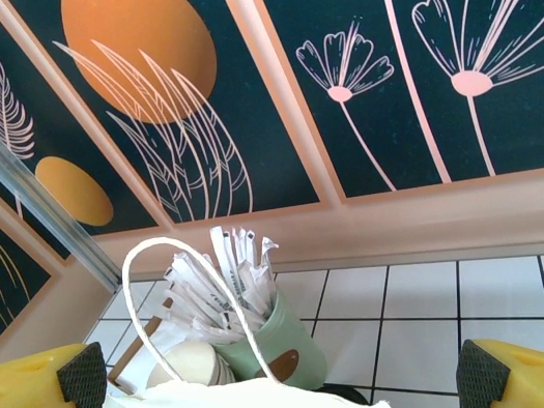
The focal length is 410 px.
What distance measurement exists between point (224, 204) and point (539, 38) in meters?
0.494

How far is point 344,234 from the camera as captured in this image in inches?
26.23

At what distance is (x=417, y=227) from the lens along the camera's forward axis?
60.9cm

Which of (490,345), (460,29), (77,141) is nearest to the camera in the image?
(490,345)

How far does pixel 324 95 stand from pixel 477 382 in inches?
18.65

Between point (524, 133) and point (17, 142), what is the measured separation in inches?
32.87

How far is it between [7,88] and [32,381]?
0.769 metres

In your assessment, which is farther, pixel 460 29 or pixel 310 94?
pixel 310 94

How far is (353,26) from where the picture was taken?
0.458 metres

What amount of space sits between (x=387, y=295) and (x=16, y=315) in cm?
70.3

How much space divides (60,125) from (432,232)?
0.639m

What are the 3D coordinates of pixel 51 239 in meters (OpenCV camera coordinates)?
(-0.477, 0.077, 0.877)

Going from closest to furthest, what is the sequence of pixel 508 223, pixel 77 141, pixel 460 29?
pixel 460 29, pixel 508 223, pixel 77 141

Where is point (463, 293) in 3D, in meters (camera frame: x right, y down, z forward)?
(0.256, 0.120, 0.542)

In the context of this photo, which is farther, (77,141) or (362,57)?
(77,141)

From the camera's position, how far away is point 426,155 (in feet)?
1.758

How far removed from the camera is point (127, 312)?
32.88 inches

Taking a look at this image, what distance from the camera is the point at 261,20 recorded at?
0.484 metres

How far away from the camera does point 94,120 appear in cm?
67.4

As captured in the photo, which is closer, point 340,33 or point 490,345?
point 490,345

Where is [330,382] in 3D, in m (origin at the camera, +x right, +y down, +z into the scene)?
(0.076, 0.233, 0.526)

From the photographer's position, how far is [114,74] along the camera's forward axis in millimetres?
599

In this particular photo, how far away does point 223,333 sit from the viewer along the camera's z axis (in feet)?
1.357
